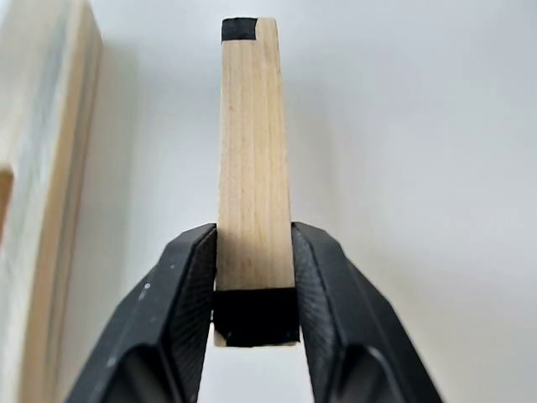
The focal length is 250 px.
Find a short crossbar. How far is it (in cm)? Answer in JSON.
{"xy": [252, 126], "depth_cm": 10.9}
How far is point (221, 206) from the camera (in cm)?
9.8
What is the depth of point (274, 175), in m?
0.102
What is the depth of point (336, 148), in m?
0.152
